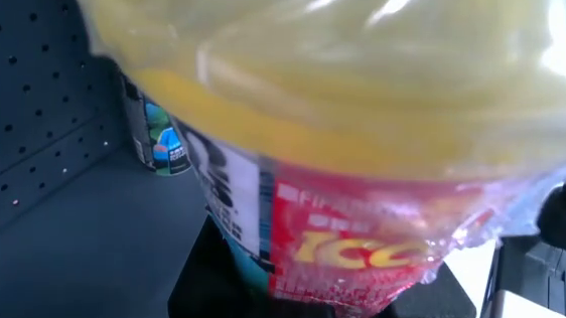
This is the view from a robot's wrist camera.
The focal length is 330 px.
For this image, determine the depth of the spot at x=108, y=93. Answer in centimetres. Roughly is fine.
33
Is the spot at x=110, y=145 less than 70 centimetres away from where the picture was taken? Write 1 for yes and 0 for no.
1
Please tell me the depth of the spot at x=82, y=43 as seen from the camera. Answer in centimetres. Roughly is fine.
28
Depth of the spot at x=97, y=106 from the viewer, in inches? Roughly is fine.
13
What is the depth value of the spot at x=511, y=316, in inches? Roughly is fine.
17
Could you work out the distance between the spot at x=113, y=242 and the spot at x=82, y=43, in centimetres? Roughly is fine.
18
